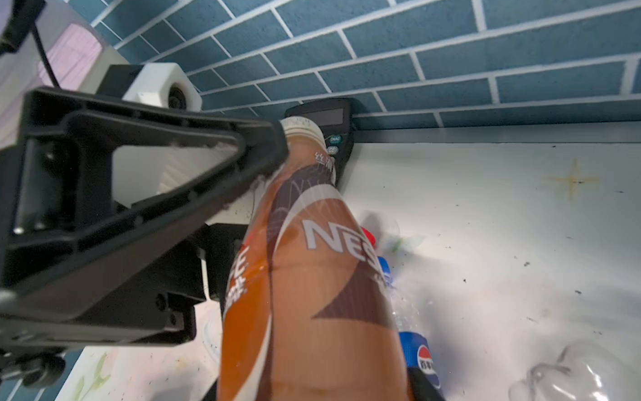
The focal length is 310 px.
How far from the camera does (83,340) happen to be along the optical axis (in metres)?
0.11

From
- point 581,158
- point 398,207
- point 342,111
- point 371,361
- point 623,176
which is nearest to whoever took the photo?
point 371,361

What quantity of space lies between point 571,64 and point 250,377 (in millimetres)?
310

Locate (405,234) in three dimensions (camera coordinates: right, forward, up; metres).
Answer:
(0.085, 0.309, -0.032)

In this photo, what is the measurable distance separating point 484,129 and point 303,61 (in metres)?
0.22

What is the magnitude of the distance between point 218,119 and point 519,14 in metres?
0.24

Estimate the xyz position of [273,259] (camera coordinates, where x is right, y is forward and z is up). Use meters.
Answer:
(-0.013, 0.087, -0.016)

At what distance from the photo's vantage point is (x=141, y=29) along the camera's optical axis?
46.2cm

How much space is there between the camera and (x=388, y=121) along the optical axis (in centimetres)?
40.7

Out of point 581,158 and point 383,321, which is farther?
point 581,158

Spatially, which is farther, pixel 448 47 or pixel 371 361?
pixel 448 47

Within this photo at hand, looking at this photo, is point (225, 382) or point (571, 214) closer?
point (225, 382)

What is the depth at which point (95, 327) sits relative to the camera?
0.331 ft

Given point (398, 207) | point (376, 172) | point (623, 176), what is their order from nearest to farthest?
point (623, 176), point (398, 207), point (376, 172)

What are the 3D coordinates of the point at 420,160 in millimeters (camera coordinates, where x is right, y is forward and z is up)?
(110, 340, 41)

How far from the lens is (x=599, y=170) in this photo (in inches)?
9.61

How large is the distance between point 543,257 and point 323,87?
11.56 inches

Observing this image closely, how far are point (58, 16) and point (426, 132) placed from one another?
0.39 m

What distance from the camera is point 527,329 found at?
22.1 centimetres

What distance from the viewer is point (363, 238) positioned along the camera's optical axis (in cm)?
10.4

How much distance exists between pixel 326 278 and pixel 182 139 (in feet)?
0.21

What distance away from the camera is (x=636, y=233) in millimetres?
214

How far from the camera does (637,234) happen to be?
0.700 ft
